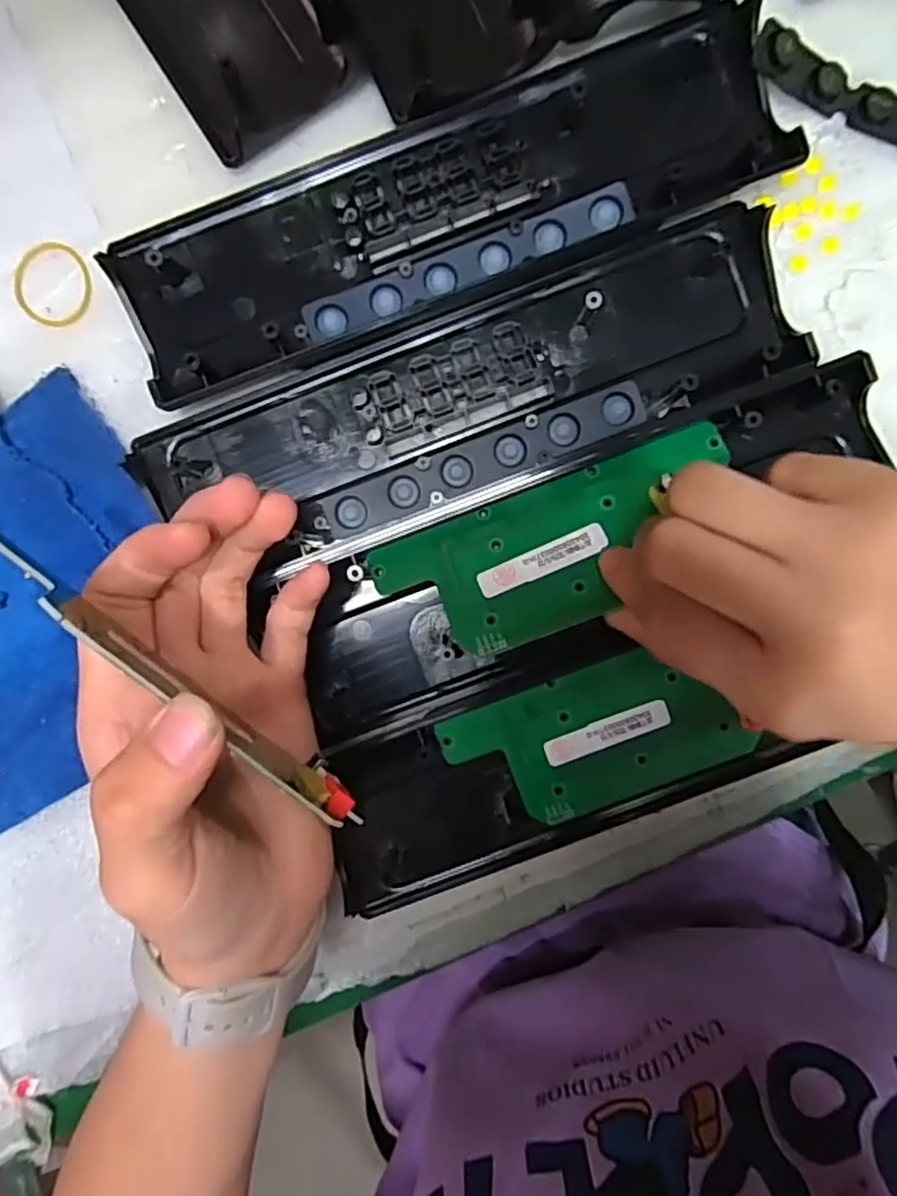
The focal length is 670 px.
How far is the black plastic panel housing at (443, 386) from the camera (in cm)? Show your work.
Endpoints: (157, 508), (772, 265)
Real size ≈ 25.0 cm
Size in pixels = √((772 − 157)² + (508 − 265)²) = 661 px
Distance from the camera = focal length × real size / size in pixels = 670 × 25.0 / 661 = 25.3 cm
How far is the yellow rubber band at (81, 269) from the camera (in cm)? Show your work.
Endpoints: (52, 241), (52, 329)
Real size ≈ 3.4 cm
Size in pixels = 329 − 241 = 88 px
Distance from the camera = focal length × real size / size in pixels = 670 × 3.4 / 88 = 25.9 cm
